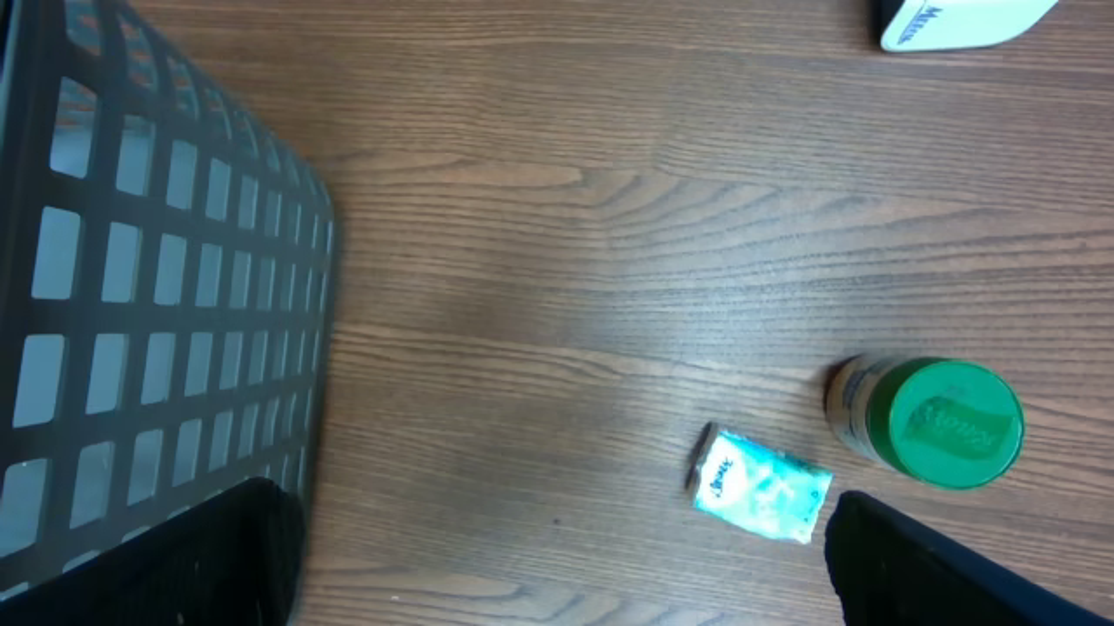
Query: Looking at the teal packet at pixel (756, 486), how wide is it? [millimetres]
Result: 50 mm
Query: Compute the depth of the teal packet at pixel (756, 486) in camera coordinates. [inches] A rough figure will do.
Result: 14 in
